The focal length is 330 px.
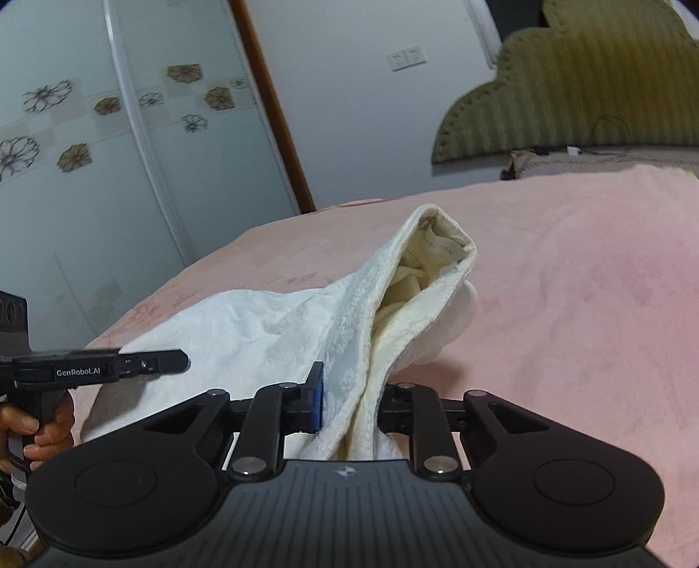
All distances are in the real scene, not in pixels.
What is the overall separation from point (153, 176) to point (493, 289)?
121.5 cm

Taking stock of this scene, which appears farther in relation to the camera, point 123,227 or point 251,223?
point 251,223

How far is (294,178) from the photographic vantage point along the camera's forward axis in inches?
69.37

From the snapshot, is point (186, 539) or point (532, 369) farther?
point (532, 369)

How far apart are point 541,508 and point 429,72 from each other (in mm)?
1603

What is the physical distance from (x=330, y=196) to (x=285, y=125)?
0.49m

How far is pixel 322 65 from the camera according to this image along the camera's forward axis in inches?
54.60

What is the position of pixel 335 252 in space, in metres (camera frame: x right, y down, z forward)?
(-0.024, -0.076, 0.576)

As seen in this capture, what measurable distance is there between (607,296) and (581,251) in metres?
0.10

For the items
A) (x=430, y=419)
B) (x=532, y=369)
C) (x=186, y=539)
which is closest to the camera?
(x=186, y=539)

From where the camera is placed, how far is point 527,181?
0.63m

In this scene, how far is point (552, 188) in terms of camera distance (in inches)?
20.97

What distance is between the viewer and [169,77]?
1.03 metres

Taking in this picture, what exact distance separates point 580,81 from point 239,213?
1.65m

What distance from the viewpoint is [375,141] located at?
1.51 metres

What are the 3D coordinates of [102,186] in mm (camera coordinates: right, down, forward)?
(-842, -371, 834)

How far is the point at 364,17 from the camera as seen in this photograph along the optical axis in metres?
1.16

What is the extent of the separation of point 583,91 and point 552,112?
7.45 inches

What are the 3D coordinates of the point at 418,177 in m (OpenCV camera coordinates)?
(0.341, -0.578, 1.512)

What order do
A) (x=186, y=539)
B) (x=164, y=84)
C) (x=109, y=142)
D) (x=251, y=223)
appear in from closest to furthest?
(x=186, y=539) → (x=109, y=142) → (x=164, y=84) → (x=251, y=223)

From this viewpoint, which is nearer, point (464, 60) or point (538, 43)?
point (538, 43)

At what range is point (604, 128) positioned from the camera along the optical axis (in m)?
0.91

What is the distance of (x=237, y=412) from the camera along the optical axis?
0.276 feet
